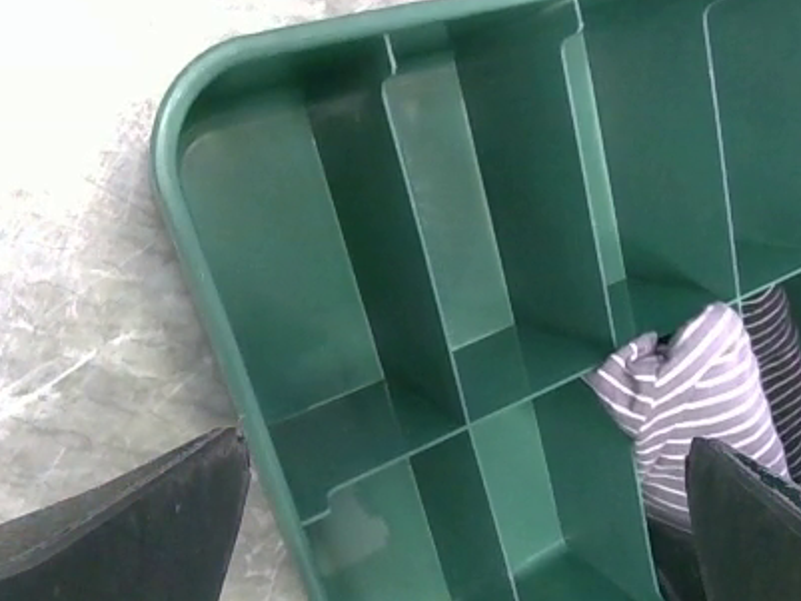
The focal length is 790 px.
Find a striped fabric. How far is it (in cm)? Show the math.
Location: (688, 388)
Endpoints: (636, 442), (759, 385)
Apparent span = √((759 - 636)² + (442 - 385)²) = 136 px
Actual span ≈ 4.8 cm
Distance from the camera = focal length · actual span / apparent span = 790 · 4.8 / 136 = 27.9 cm
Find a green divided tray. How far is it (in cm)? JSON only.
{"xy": [404, 284], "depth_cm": 24.5}
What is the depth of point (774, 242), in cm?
32.9
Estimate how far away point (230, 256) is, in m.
0.26
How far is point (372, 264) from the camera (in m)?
0.26
